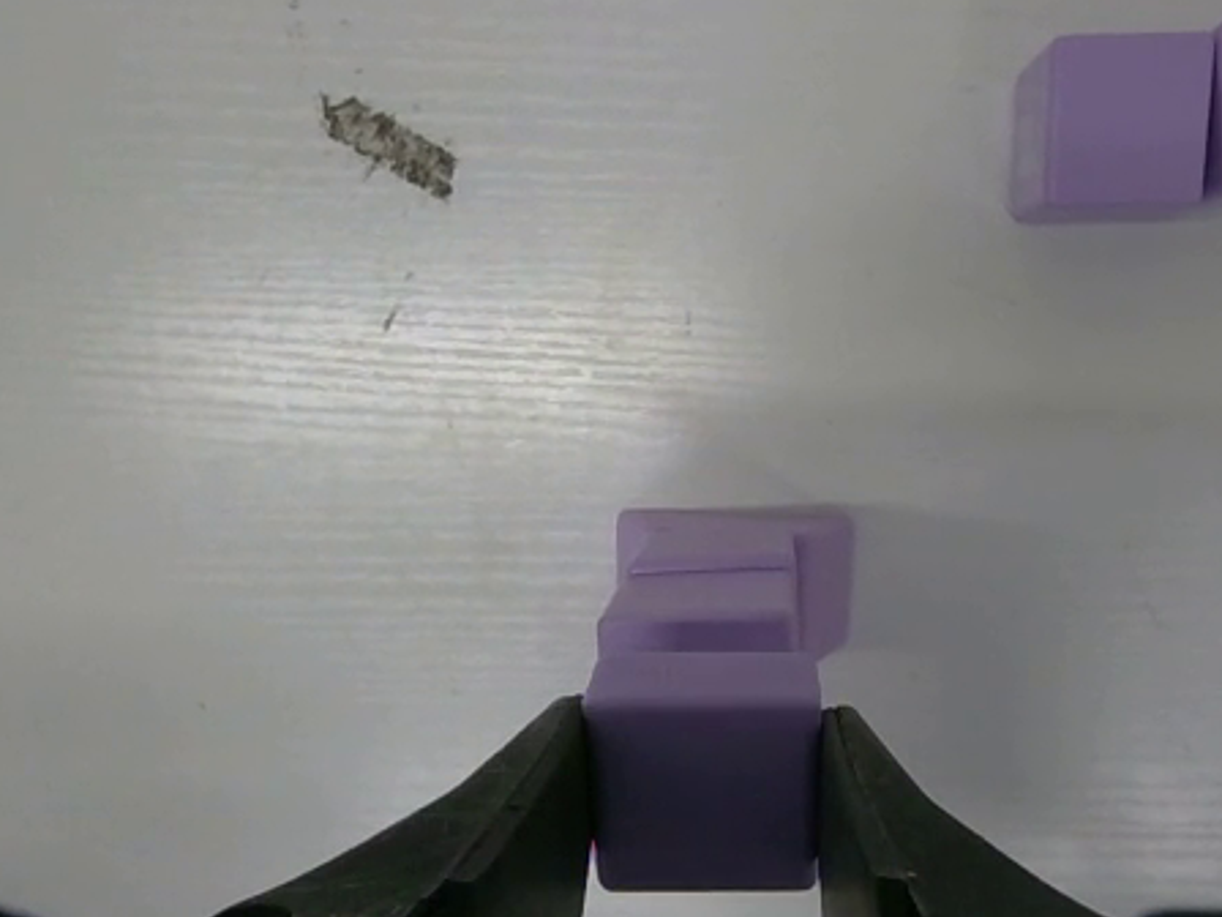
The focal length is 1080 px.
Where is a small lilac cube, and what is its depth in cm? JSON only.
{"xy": [1108, 107], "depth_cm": 19.2}
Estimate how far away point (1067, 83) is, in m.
0.192
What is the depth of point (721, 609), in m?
0.161
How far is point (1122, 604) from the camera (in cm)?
24.4
